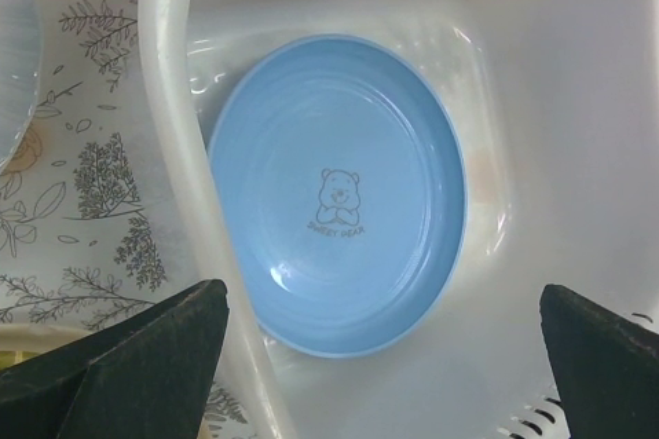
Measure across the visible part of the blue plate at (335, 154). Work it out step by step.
Actual span ≈ 19.9 cm
Edges: (299, 42), (390, 343)
Apparent span = sqrt((390 - 299)^2 + (343 - 42)^2) = 314 px
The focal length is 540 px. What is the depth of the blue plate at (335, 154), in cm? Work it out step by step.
Distance from the camera = focal length * actual span / apparent span = 540 * 19.9 / 314 = 34.2 cm
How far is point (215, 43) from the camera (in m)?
0.30
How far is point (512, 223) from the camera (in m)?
0.47
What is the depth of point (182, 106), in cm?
15.7
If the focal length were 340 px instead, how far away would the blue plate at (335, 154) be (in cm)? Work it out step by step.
Distance from the camera = focal length * actual span / apparent span = 340 * 19.9 / 314 = 21.5 cm
